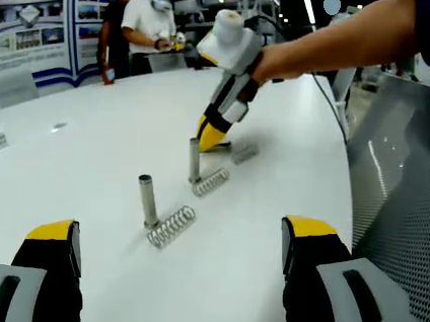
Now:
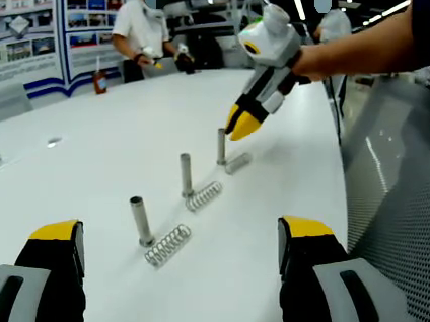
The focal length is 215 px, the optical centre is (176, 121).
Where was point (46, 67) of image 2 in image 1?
[54, 57]
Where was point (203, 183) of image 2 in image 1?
[210, 170]
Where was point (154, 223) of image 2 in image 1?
[160, 206]
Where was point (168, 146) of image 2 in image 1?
[172, 133]
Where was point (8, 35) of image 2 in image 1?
[18, 24]
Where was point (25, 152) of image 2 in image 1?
[31, 135]
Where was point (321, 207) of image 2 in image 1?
[327, 199]
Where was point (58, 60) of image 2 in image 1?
[66, 50]
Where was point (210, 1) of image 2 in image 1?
[221, 0]
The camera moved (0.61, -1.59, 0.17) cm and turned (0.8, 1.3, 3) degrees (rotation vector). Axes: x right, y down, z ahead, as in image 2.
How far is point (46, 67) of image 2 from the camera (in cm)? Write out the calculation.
Match in image 1: (54, 57)
Lens distortion: too large to triangulate
Depth ≈ 191.3 cm
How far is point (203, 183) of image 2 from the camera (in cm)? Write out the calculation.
Match in image 1: (210, 170)
Lens distortion: small
Without the rotation = (210, 170) rotated by (-0.8, -1.3, -3) degrees = (208, 171)
Disparity in y = 171 - 183 = -12 px
Pixels from centre = 171 - 121 = 50 px
Depth = (focal length × move down - pixels from centre × move ahead) / disparity = (215 × (-1.59) - 50 × 0.17) / (-12) = (-341.85 - 8.5) / (-12) = -350.35 / (-12) = 29.2 cm
